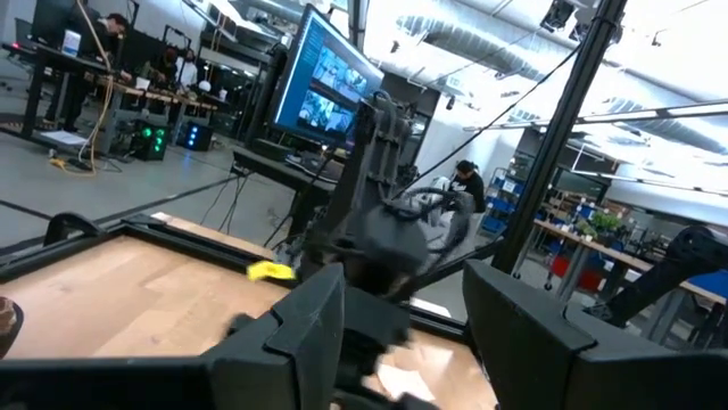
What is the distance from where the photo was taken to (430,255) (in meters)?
0.335

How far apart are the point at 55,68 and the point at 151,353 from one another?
14.920 ft

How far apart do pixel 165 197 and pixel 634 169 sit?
5798mm

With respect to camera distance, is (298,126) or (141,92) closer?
(298,126)

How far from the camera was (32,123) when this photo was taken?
345.3 centimetres

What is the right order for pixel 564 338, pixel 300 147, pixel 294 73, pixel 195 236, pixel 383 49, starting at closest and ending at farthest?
pixel 564 338 < pixel 195 236 < pixel 294 73 < pixel 300 147 < pixel 383 49

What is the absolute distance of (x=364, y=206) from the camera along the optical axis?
0.442 metres

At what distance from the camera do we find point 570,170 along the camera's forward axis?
525.7 centimetres

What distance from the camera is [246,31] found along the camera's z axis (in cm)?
524.4

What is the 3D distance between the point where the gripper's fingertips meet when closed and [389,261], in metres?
0.208

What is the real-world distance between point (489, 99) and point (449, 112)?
1.852 feet

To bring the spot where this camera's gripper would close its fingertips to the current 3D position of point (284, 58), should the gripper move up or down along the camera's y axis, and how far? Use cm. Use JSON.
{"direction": "up", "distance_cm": 55.5}

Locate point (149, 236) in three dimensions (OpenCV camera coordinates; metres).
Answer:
(-0.419, 0.053, 0.706)

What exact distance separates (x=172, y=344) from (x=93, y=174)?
380.2 cm

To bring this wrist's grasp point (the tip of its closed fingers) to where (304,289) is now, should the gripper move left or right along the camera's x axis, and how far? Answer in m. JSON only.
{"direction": "left", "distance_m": 0.024}

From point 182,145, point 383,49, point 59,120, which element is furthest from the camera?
point 182,145

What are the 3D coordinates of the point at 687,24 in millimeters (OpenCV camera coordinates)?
(2711, -1557, 3087)

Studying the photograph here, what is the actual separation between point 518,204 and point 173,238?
69.1 cm

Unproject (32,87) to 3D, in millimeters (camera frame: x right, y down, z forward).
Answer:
(-3107, -1129, 3388)

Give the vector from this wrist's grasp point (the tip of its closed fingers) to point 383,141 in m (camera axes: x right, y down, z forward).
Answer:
(0.012, -0.107, 0.373)

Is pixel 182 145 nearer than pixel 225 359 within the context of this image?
No

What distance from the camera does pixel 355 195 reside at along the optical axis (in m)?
0.443

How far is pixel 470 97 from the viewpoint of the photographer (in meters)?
5.097

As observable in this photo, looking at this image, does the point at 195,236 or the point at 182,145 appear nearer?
the point at 195,236

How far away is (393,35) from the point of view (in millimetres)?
4507

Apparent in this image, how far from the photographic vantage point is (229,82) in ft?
17.568

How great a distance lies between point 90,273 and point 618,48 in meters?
4.498
